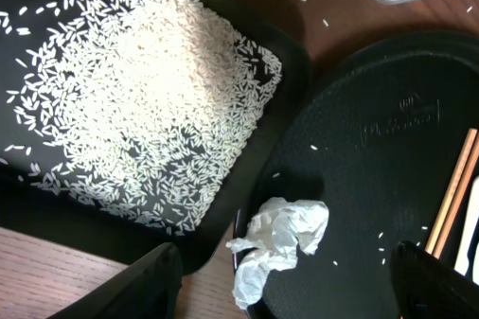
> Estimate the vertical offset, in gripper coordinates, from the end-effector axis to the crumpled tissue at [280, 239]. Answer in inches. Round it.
4 in down
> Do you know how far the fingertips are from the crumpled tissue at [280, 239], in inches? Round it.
around 6 in
